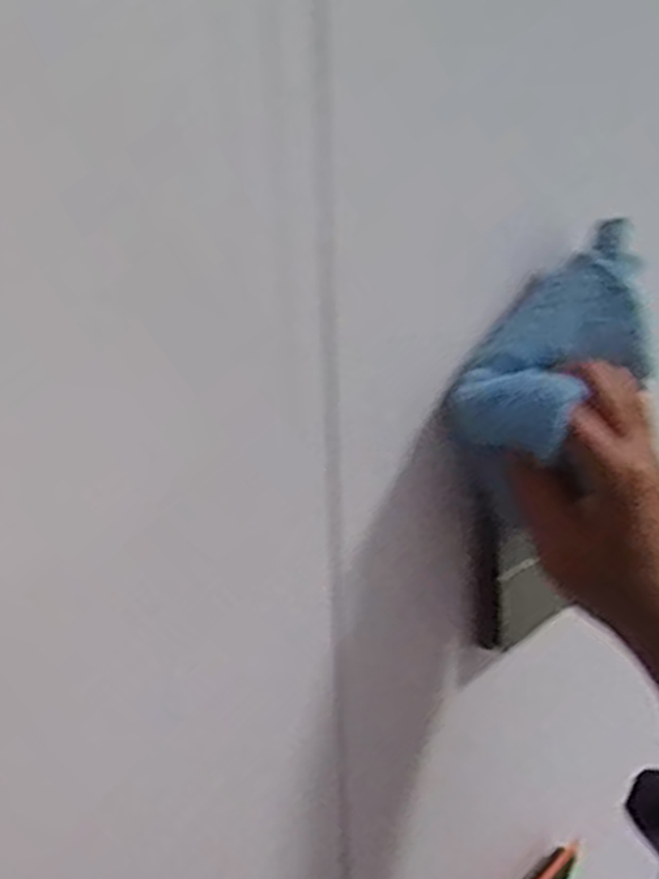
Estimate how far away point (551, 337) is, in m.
0.412
